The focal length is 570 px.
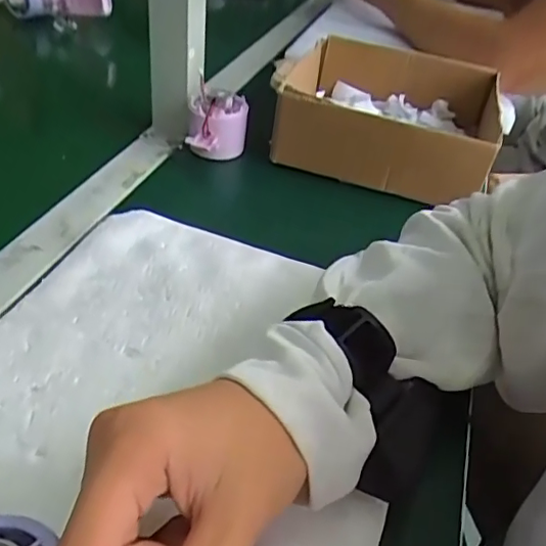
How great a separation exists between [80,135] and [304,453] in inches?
31.49

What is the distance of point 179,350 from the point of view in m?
0.349

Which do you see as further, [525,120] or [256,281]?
[525,120]

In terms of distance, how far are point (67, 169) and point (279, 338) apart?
79.8 centimetres

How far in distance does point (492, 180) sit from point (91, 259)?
408 millimetres

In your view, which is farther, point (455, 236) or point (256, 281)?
point (256, 281)

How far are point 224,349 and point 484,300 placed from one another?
0.155 meters

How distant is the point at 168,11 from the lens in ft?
1.644

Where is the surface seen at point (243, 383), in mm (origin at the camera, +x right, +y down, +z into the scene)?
(-12, 46, 240)

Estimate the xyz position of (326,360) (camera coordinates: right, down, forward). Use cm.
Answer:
(2.4, 4.0, 26.0)

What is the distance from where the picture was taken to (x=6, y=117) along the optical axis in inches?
36.37

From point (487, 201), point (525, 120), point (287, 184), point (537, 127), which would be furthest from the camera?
point (525, 120)

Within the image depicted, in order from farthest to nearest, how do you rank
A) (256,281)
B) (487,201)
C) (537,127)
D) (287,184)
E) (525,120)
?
1. (525,120)
2. (537,127)
3. (287,184)
4. (256,281)
5. (487,201)

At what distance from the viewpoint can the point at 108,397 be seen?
1.040 feet

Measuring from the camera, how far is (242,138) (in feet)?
1.785

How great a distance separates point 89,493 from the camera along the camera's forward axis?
0.185m

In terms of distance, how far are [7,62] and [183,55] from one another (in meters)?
0.486

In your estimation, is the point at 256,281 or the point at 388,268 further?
the point at 256,281

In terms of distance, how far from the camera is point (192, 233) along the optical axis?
1.436 feet

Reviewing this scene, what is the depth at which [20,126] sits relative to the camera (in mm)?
936

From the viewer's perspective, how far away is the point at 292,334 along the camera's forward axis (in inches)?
10.75

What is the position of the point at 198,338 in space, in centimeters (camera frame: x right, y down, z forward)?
(-4.6, 4.1, 35.6)

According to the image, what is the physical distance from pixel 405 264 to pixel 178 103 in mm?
317
